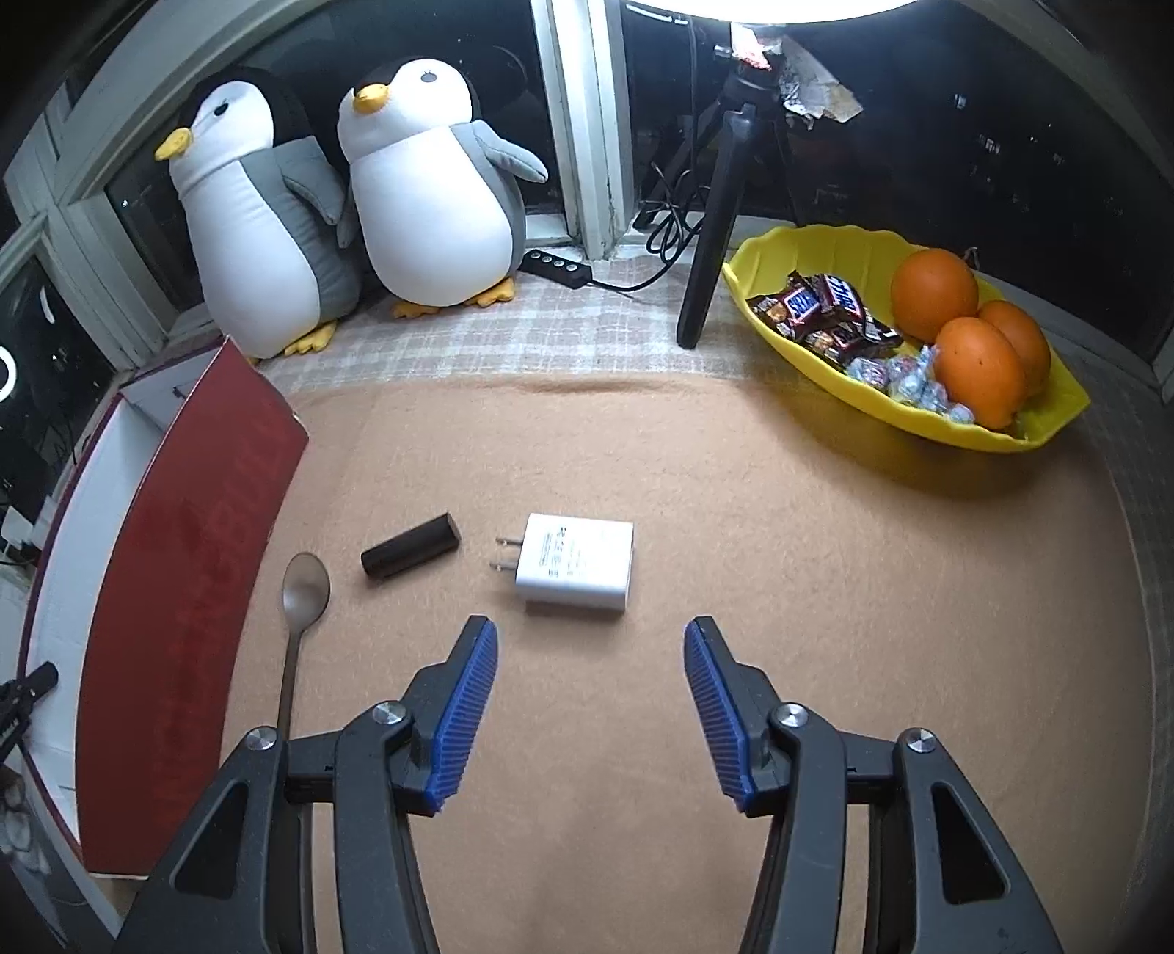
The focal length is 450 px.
Q: In which direction, right or left, would the yellow bowl near column 862, row 256 travel across the frame if it were brought toward the middle?
A. right B. left
A: B
Q: To push the yellow bowl near column 862, row 256 off the farther of the photo's left and right edges, which side of it do I poke, right or left?
A. right B. left
A: A
